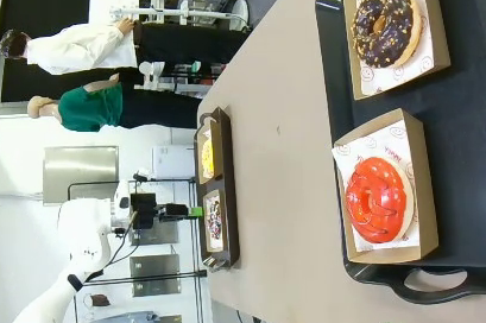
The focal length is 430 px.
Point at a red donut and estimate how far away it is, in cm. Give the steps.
Pixel: (379, 195)
Edges: (369, 158), (388, 241)
Size in the image = sqrt((388 - 369)^2 + (241 - 158)^2) = 85 px
Physical size: about 8.7 cm
Distance from the camera = focal length * physical size / size in the image = 430 * 8.7 / 85 = 44.0 cm
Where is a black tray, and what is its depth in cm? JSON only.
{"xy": [474, 107], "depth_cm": 33.6}
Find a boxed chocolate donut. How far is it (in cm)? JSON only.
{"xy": [392, 11], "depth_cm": 37.8}
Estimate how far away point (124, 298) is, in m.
4.01
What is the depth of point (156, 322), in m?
4.07
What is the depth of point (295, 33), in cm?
65.1
